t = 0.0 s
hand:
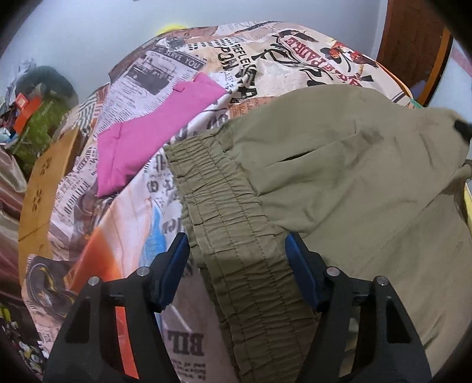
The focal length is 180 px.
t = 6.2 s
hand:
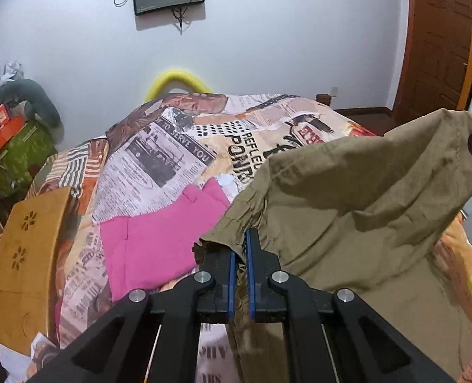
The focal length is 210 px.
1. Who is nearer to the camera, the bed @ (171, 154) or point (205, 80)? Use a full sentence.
Depth-wise, of the bed @ (171, 154) and point (205, 80), the nearer is the bed @ (171, 154).
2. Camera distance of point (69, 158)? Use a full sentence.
The image puts point (69, 158) at a depth of 25.9 inches.
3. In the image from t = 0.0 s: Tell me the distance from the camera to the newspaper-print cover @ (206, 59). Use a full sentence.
The z-distance from the camera to the newspaper-print cover @ (206, 59) is 13.7 inches.
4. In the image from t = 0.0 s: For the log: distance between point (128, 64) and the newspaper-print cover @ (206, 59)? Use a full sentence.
Measured in 3D, the distance from point (128, 64) to the newspaper-print cover @ (206, 59) is 10.2 inches.
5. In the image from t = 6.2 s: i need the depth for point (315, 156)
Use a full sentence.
Judging by eye, point (315, 156) is 5.9 inches from the camera.
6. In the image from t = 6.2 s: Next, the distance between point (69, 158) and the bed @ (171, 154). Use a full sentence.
The distance from point (69, 158) to the bed @ (171, 154) is 22.0 inches.
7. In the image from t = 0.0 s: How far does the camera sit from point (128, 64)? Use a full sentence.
Along the camera's viewing axis, point (128, 64) is 14.6 inches out.
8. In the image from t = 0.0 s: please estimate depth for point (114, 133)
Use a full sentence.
The distance from the camera to point (114, 133) comes out to 11.0 inches.
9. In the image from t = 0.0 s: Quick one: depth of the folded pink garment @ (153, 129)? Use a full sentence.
The camera sees the folded pink garment @ (153, 129) at a depth of 10.0 inches.
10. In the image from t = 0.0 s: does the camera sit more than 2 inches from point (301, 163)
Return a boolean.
True
